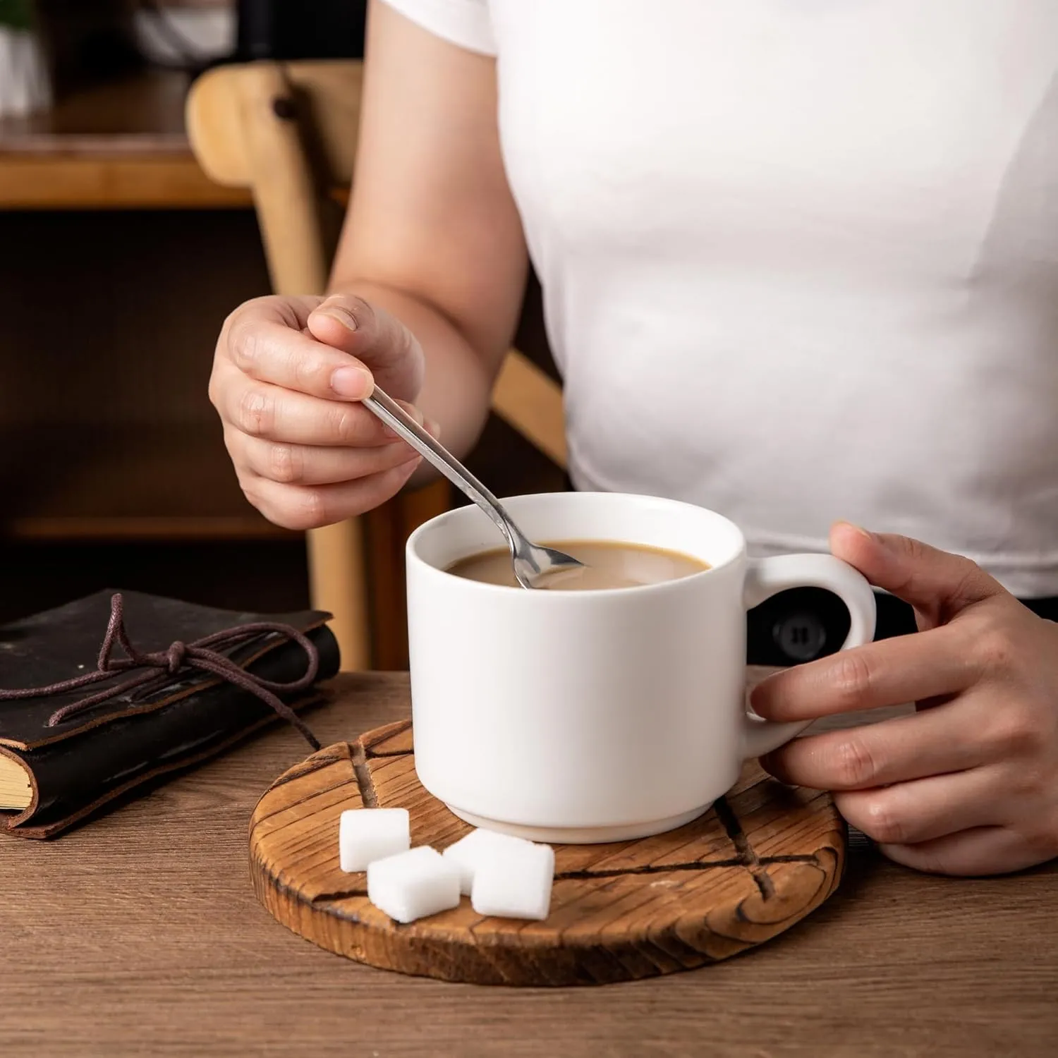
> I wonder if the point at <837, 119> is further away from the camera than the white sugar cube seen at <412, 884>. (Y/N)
Y.
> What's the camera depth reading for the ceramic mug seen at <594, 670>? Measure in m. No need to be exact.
About 0.54 meters.
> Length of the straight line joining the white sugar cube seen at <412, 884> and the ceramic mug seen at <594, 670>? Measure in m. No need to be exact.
About 0.07 meters.
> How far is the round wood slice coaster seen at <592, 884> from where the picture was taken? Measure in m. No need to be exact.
About 0.54 meters.
